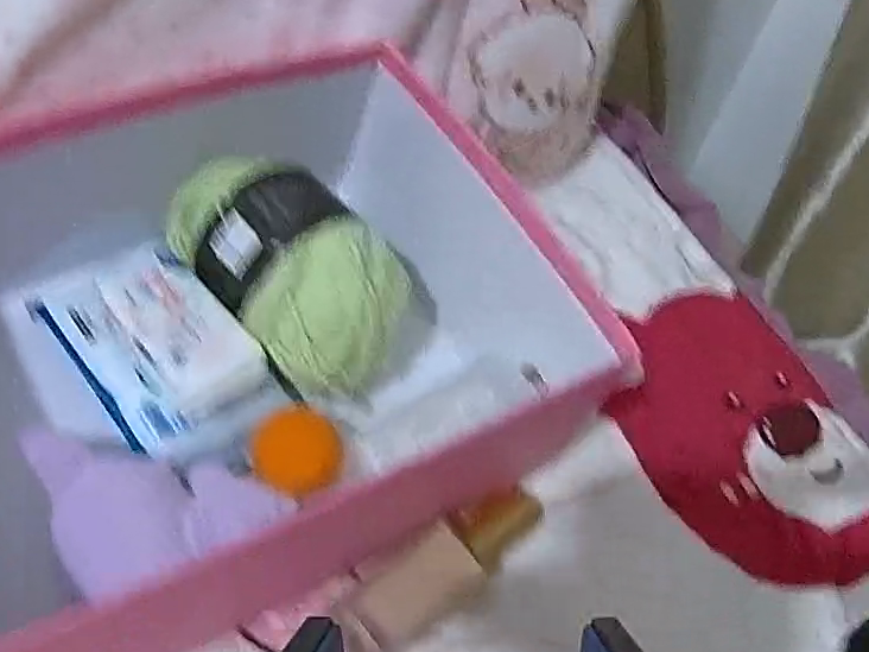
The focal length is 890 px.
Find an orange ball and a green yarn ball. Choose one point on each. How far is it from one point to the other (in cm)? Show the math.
Orange ball: pixel (299, 444), depth ≈ 36.8 cm
Green yarn ball: pixel (315, 282), depth ≈ 37.1 cm
Offset across the image ≈ 6.9 cm
Depth offset = 37.1 − 36.8 = 0.3 cm
Straight-line distance = √(offset across the image² + depth offset²) = √(6.9² + 0.3²) = 6.9 cm
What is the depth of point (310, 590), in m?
0.353
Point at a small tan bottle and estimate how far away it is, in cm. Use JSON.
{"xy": [433, 573], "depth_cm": 36.7}
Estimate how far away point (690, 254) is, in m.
0.558
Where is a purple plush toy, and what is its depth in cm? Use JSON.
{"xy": [137, 519], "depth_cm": 32.4}
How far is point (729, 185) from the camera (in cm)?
102.5
